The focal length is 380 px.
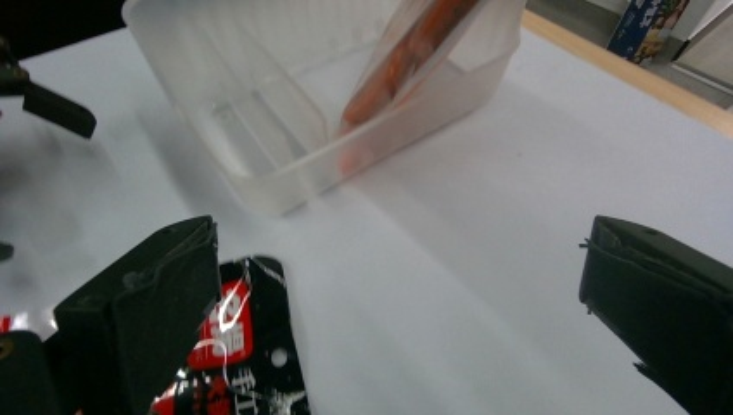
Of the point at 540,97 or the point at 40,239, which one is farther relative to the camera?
the point at 540,97

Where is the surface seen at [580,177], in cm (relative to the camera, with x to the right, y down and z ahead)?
(14.7, -2.1, 25.6)

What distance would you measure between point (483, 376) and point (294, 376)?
0.308 ft

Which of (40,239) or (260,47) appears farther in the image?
(260,47)

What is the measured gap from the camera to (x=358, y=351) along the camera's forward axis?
0.20m

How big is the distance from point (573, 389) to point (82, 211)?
0.31 meters

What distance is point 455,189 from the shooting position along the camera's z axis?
0.25 m

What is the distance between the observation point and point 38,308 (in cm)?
21.6

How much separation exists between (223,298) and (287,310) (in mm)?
36

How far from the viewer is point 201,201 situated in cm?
25.4

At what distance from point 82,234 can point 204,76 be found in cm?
13.8

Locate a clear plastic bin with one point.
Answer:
(260,111)

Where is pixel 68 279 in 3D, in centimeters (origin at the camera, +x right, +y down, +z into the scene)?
(-17.9, 4.3, 22.5)

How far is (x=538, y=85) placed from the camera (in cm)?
31.0

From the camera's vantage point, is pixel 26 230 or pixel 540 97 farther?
pixel 540 97

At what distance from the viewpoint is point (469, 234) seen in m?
0.23

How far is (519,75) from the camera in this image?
0.32m

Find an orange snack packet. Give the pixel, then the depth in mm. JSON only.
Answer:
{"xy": [407, 56], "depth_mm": 207}

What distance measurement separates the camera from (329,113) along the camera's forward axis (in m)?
0.30
